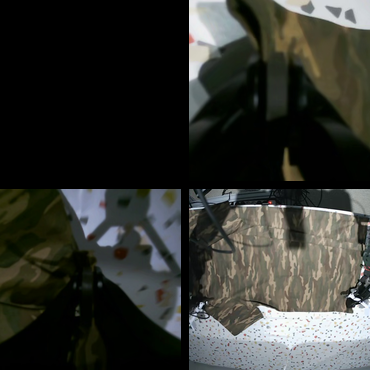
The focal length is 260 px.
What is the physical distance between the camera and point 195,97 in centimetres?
11.2

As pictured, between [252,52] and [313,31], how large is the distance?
3.9 centimetres

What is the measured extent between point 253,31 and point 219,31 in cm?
1.7

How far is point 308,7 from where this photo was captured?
0.147 metres

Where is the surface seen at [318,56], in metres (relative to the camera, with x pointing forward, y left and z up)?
(0.140, -0.020, 0.018)

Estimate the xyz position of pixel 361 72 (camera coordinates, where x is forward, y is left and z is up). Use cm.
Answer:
(15.1, -4.6, 1.0)

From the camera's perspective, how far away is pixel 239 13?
120mm

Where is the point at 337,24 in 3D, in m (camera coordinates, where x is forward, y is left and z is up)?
(0.152, -0.034, 0.038)

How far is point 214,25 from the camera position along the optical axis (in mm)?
122

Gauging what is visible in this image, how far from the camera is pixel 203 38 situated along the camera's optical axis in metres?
0.119

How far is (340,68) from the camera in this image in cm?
14.5

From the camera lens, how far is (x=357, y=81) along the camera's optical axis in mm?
148

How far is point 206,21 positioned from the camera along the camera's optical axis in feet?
0.397

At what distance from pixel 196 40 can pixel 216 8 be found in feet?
0.063

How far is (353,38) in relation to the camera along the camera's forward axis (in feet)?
0.507
